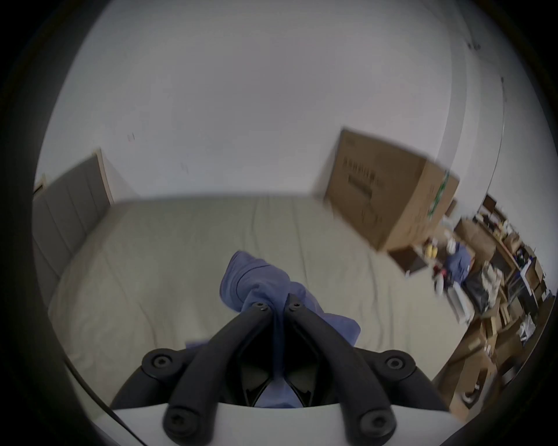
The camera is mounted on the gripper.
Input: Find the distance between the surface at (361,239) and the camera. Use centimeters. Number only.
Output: 75.2
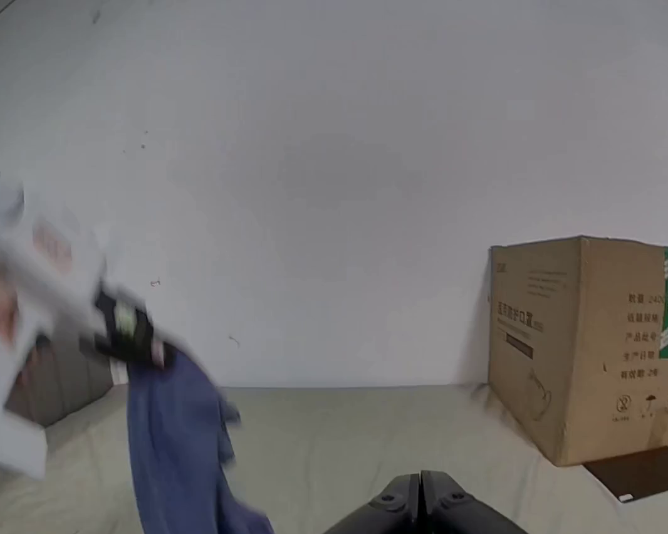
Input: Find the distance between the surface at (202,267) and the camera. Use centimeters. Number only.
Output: 128.8
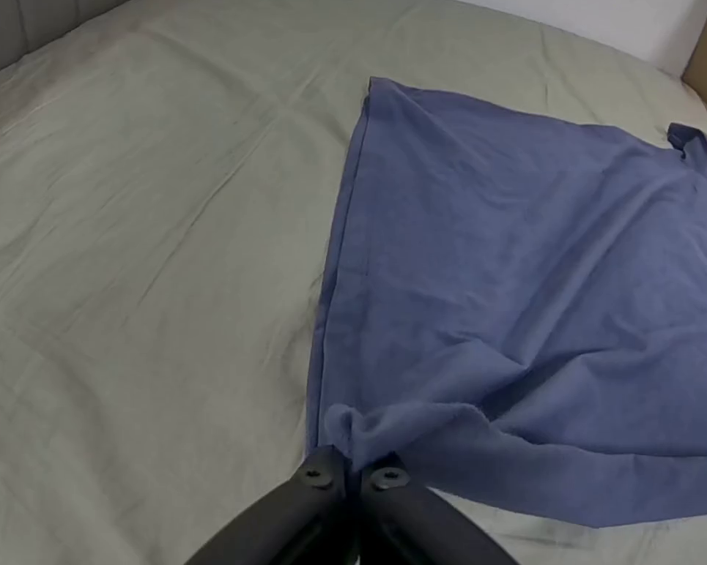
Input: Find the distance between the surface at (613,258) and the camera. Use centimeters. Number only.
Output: 29.6
